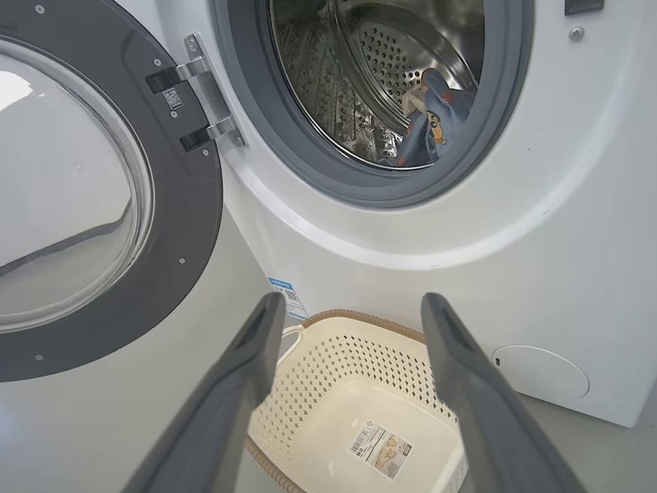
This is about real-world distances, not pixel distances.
The Euclidean distance from pixel column 554, row 116 to pixel column 71, row 41 measures 44.1 centimetres.
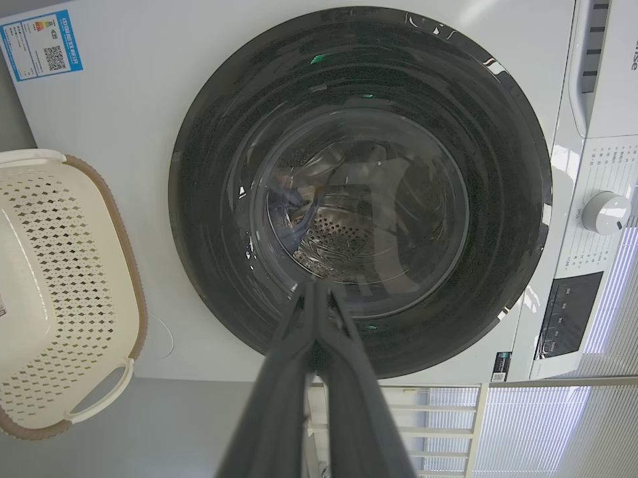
The Euclidean distance from pixel column 45, row 151 to pixel column 437, row 315 measures 50.1 centimetres.
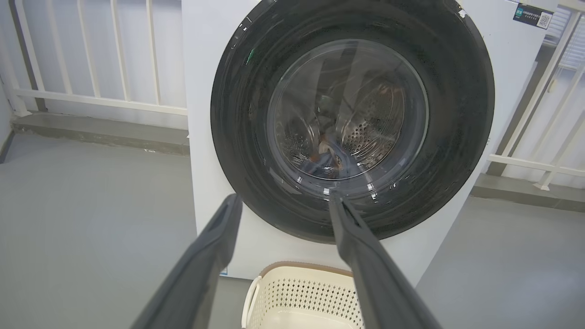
The Euclidean distance from pixel column 309, row 89 to pixel column 474, row 289 measures 78.7 centimetres.
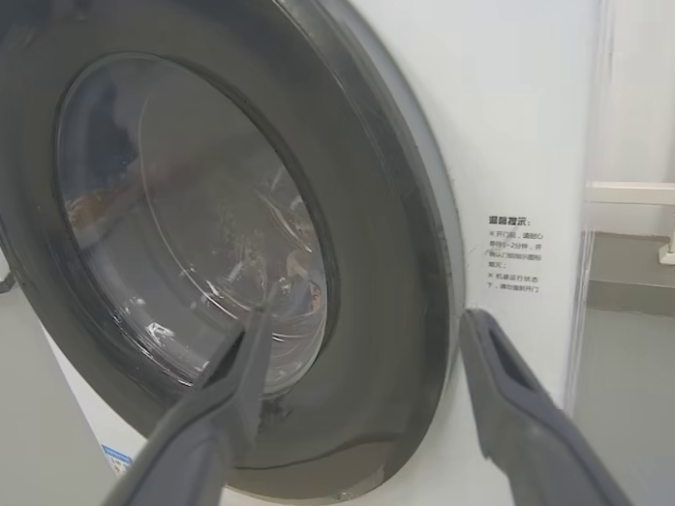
The Euclidean distance from pixel column 440, row 312 to pixel column 89, row 207 measures 35.0 centimetres.
